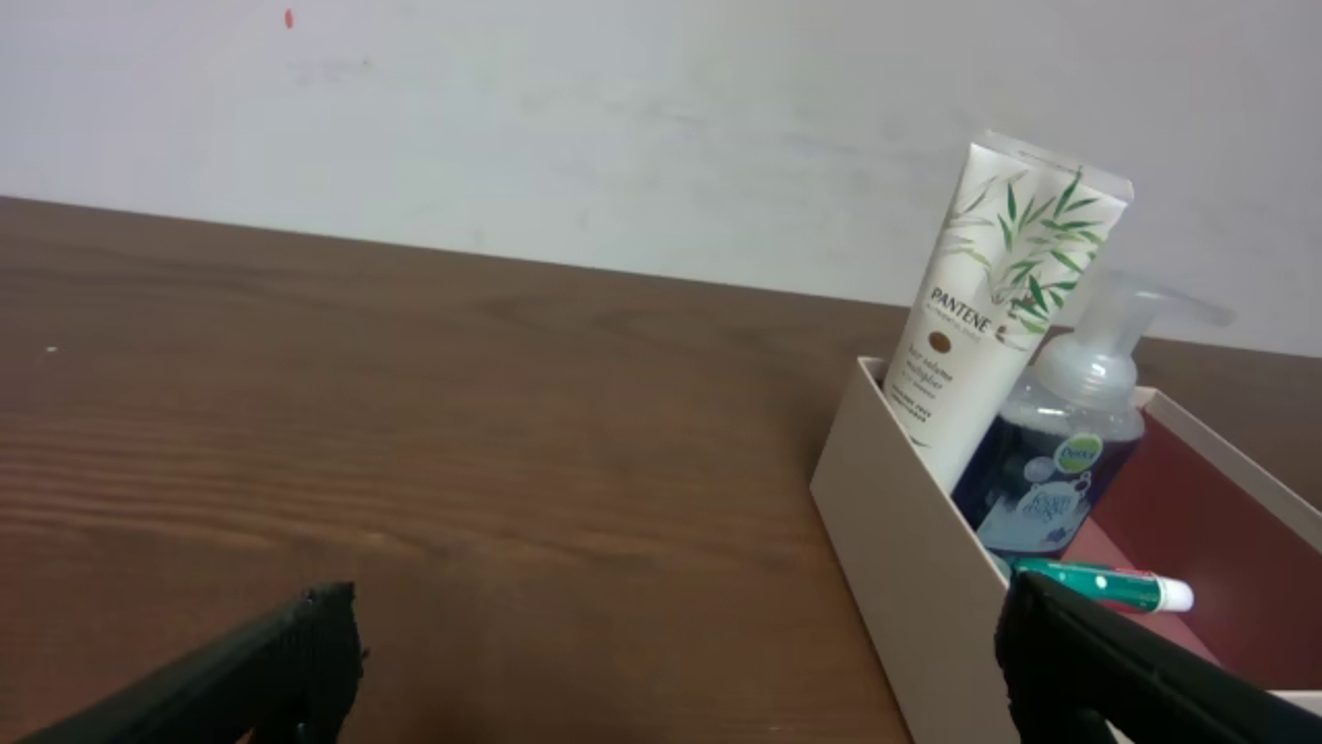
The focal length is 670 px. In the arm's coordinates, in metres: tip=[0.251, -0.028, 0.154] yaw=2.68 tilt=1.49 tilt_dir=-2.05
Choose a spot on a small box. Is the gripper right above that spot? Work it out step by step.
Small box: pixel (1201, 519)
Spot straight below the gripper: below the image
Gap right in the image ~ 0.310 m
Gap up in the image ~ 0.197 m
Image right, in the arm's axes = (cos(yaw), sin(yaw)) = (cos(2.68), sin(2.68)) = (-0.895, 0.445)
Image up, in the arm's axes = (-sin(yaw), cos(yaw)) = (-0.445, -0.895)
Move = gap right * image right + gap up * image up = 0.310 * (-0.895, 0.445) + 0.197 * (-0.445, -0.895) = (-0.365, -0.038) m
New position = tip + move = (0.251, -0.028) + (-0.365, -0.038) = (-0.114, -0.066) m
Length of the move = sqrt((-0.365)**2 + (-0.038)**2) = 0.367 m
Lined up (within 0.02 m)? 0.367 >= 0.02, so no
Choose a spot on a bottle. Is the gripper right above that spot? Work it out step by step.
Bottle: pixel (1062, 437)
Spot straight below the gripper: below the image
Gap right in the image ~ 0.209 m
Gap up in the image ~ 0.193 m
Image right, in the arm's axes = (cos(yaw), sin(yaw)) = (cos(2.68), sin(2.68)) = (-0.895, 0.445)
Image up, in the arm's axes = (-sin(yaw), cos(yaw)) = (-0.445, -0.895)
Move = gap right * image right + gap up * image up = 0.209 * (-0.895, 0.445) + 0.193 * (-0.445, -0.895) = (-0.273, -0.080) m
New position = tip + move = (0.251, -0.028) + (-0.273, -0.080) = (-0.022, -0.108) m
Length of the move = sqrt((-0.273)**2 + (-0.080)**2) = 0.284 m
Lined up (within 0.02 m)? 0.284 >= 0.02, so no
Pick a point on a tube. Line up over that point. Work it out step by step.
Tube: pixel (1040, 205)
Spot straight below the gripper: below the image
Gap right in the image ~ 0.144 m
Gap up in the image ~ 0.193 m
Image right, in the arm's axes = (cos(yaw), sin(yaw)) = (cos(2.68), sin(2.68)) = (-0.895, 0.445)
Image up, in the arm's axes = (-sin(yaw), cos(yaw)) = (-0.445, -0.895)
Move = gap right * image right + gap up * image up = 0.144 * (-0.895, 0.445) + 0.193 * (-0.445, -0.895) = (-0.215, -0.109) m
New position = tip + move = (0.251, -0.028) + (-0.215, -0.109) = (0.036, -0.137) m
Length of the move = sqrt((-0.215)**2 + (-0.109)**2) = 0.241 m
Already lined up (within 0.02 m)? 0.241 >= 0.02, so no
